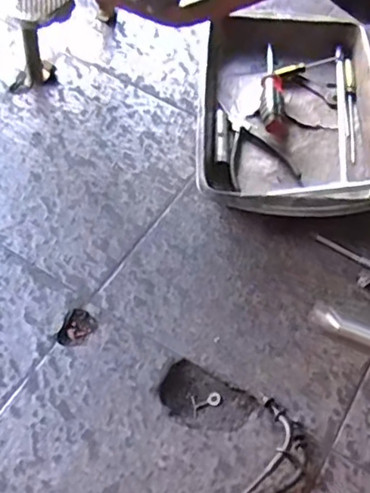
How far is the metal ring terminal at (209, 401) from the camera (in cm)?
58.9
